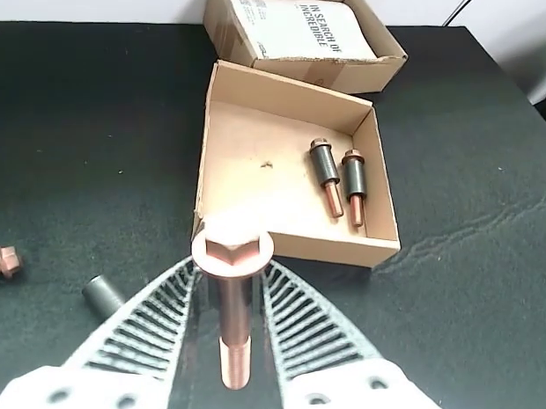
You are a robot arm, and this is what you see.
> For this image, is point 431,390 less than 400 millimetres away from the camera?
Yes.
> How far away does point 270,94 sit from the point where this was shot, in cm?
37.5 centimetres.
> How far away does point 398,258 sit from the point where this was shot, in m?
0.361 metres.
